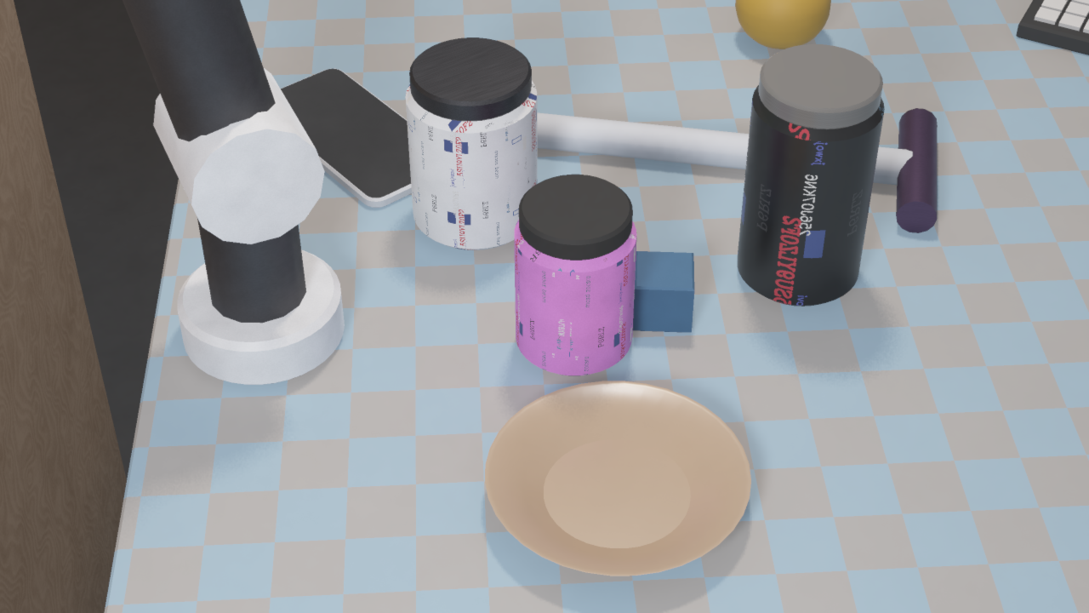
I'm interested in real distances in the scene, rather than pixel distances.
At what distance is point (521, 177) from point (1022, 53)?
45.0 centimetres

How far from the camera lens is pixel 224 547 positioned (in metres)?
0.939

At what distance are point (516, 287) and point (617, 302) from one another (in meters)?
0.062

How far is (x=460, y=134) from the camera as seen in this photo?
106.4 cm

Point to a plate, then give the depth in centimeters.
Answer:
(618, 478), 97.2 centimeters

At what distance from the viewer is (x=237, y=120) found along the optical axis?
931 millimetres

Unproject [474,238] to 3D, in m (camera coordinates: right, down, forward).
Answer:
(-0.046, -0.044, 1.119)

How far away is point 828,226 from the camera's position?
1.041m

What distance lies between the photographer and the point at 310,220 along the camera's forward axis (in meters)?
1.158

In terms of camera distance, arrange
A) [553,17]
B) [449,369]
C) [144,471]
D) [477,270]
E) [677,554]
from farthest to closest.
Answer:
1. [553,17]
2. [477,270]
3. [449,369]
4. [144,471]
5. [677,554]

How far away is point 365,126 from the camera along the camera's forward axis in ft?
4.024

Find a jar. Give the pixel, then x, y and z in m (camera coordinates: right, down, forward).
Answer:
(574, 274), at (0.017, -0.018, 0.981)

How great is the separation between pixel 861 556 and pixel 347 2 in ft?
2.196

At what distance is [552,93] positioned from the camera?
127.3 cm

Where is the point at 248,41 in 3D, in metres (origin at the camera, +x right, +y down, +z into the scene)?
(-0.160, -0.143, 0.918)

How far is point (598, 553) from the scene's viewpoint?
3.028 ft

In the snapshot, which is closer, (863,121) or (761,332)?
(863,121)

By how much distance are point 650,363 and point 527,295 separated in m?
0.096

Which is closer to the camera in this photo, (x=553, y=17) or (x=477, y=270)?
(x=477, y=270)
